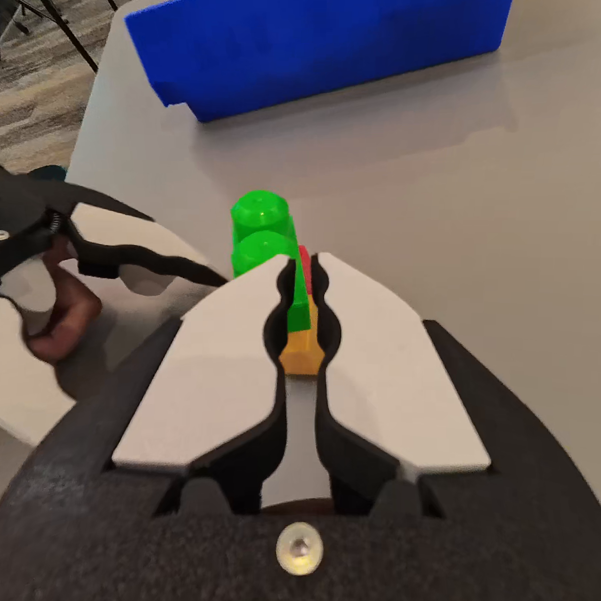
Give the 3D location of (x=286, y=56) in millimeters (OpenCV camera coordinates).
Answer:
(-11, -196, 294)

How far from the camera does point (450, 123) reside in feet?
0.90

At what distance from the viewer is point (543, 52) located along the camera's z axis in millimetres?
281

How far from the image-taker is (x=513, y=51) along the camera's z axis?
290 millimetres

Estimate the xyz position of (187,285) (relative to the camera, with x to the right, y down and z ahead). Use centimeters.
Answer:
(-8.0, -1.2, 26.8)

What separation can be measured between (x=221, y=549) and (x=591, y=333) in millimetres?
204

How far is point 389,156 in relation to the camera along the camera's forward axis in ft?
0.90

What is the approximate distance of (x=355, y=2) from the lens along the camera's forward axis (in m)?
0.26

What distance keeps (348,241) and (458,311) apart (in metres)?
0.08

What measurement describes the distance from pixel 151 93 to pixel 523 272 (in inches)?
16.17

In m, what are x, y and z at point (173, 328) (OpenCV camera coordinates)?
(-0.031, 0.006, 0.093)

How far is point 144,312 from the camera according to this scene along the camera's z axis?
26.7cm

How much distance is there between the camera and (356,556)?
5.0cm

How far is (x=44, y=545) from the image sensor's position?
55mm

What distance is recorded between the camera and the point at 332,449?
73 mm
